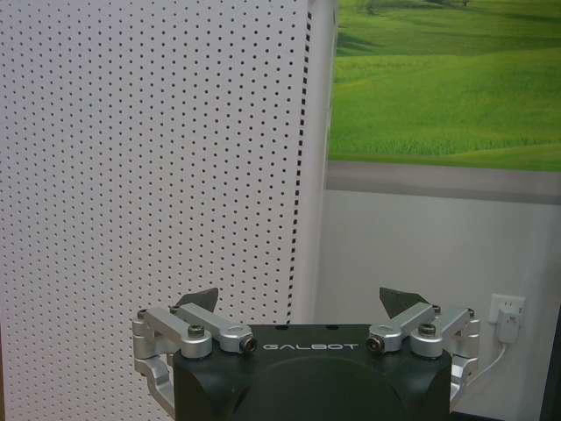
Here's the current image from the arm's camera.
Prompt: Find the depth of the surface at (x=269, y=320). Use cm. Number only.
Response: 52.9

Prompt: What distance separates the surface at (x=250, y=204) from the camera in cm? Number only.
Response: 51.0

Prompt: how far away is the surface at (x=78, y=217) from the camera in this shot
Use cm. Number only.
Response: 57.0

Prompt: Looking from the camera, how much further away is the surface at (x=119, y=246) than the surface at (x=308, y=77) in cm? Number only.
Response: 9.0

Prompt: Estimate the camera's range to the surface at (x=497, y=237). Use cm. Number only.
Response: 92.1

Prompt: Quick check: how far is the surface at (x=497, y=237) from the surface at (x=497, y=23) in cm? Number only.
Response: 54.3

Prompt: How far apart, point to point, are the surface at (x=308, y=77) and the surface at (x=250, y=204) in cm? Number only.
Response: 19.6

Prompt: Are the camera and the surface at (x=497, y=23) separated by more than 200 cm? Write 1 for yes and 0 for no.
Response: 0

